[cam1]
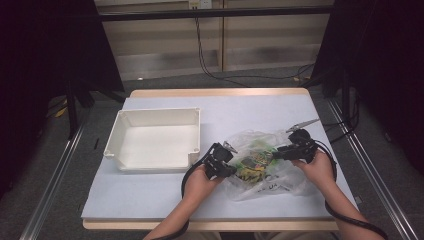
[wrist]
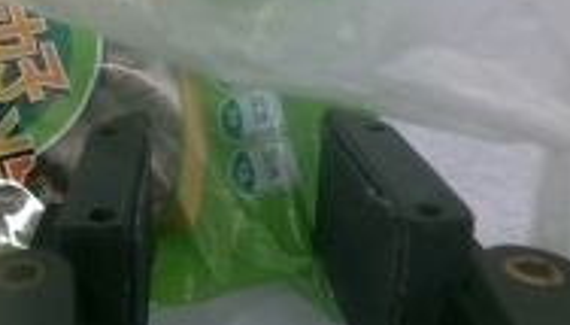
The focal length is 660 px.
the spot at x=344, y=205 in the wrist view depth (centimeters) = 9
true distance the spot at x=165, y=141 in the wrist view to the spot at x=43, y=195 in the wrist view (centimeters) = 2
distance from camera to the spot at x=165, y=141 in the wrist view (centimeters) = 10
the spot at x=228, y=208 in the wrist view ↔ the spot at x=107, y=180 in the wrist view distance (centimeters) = 2
